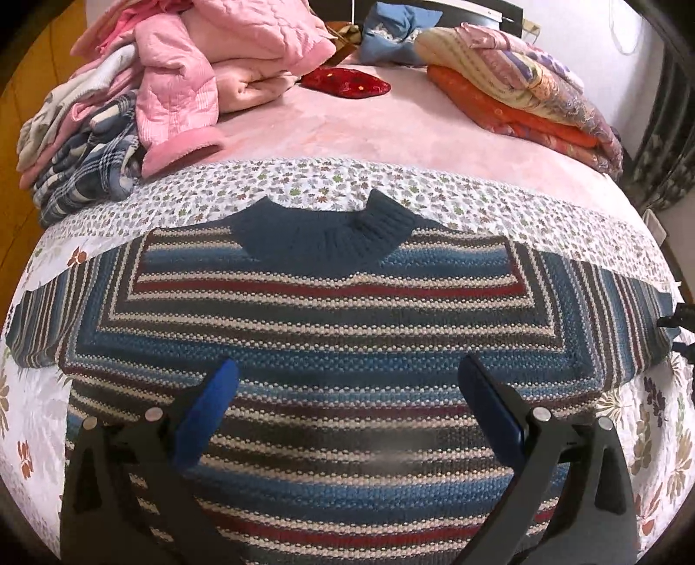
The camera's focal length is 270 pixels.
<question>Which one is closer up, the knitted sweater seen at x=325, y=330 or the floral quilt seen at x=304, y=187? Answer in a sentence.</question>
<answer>Of the knitted sweater seen at x=325, y=330 and the floral quilt seen at x=304, y=187, the camera is closer to the knitted sweater.</answer>
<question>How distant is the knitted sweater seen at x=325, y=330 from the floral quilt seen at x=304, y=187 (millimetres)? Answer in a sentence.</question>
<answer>The distance separating the floral quilt seen at x=304, y=187 and the knitted sweater seen at x=325, y=330 is roughly 191 mm.</answer>
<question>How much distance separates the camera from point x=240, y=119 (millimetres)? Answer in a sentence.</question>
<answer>The depth of point x=240, y=119 is 465 mm.</answer>
